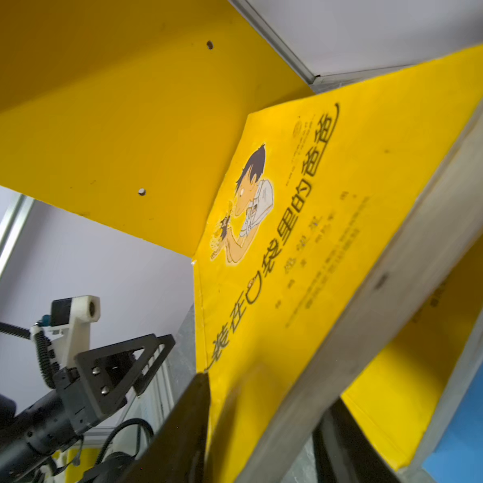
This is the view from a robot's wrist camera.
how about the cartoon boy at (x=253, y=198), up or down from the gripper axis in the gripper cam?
Up.
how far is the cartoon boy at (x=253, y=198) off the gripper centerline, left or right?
0.1 cm left.
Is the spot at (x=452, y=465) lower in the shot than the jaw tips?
Yes.
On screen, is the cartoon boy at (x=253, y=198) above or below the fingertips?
Above.
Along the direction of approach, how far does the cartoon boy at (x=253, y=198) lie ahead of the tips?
8.9 cm.
